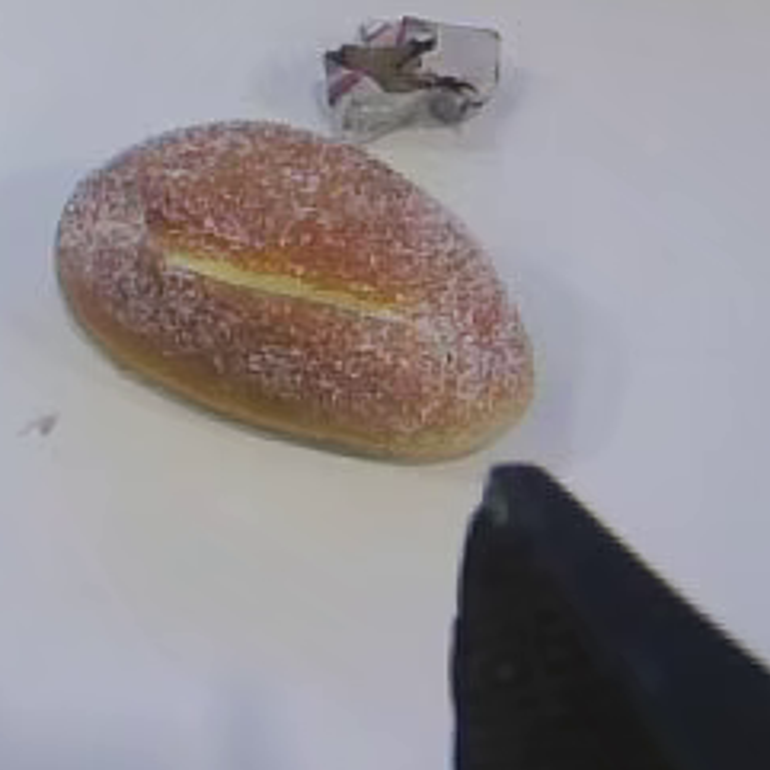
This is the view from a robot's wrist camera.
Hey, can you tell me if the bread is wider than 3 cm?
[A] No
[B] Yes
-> [B]
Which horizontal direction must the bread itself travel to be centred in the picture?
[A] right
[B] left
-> [A]
